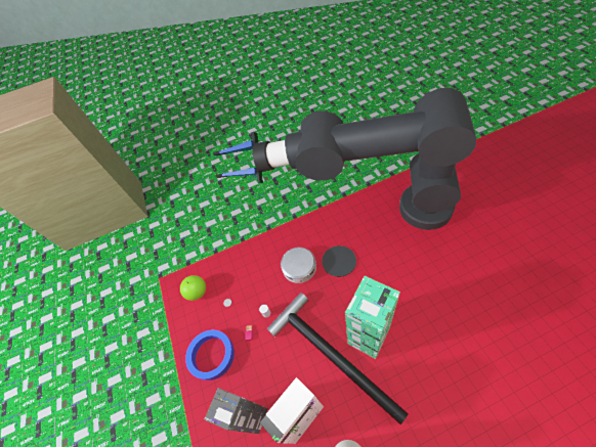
From the camera's viewpoint, the farther of the coaster near x=339, y=261 and the hammer near x=335, y=357 is the coaster.
Of the spot at pixel x=323, y=140 and the box near x=370, y=316, the more distant from the viewpoint is the spot at pixel x=323, y=140.
Relative to the camera, the spot at pixel x=55, y=445 sits at a depth of 136.4 centimeters.
The spot at pixel x=185, y=359 sits 72.3 centimeters from the camera.
